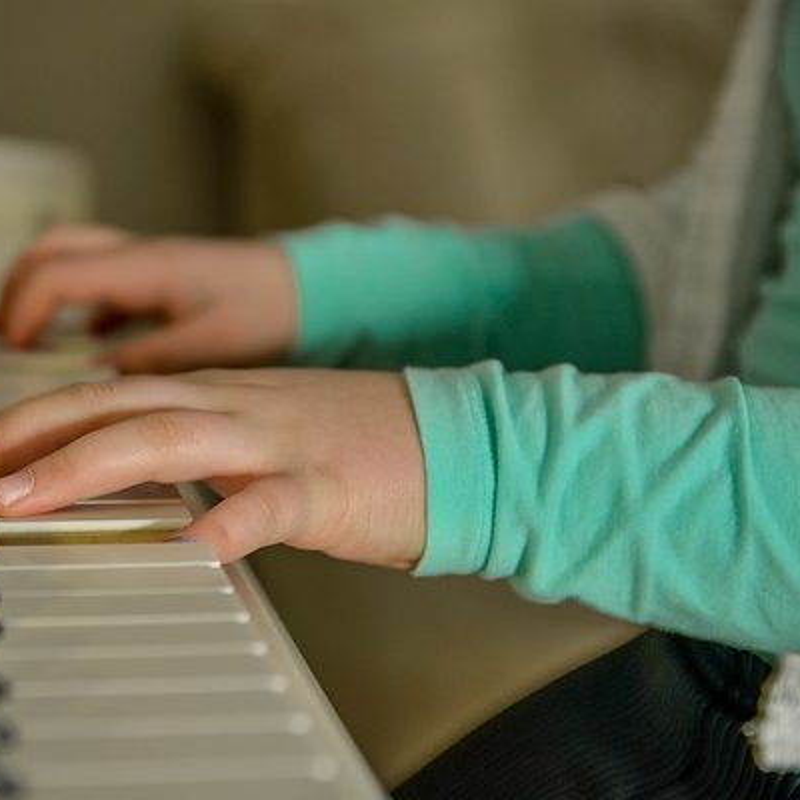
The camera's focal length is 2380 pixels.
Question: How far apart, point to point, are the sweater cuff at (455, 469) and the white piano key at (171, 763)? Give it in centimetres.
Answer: 13.5

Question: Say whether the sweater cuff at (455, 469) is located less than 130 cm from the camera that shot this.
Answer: yes

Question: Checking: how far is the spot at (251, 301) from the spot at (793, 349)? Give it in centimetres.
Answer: 16.1

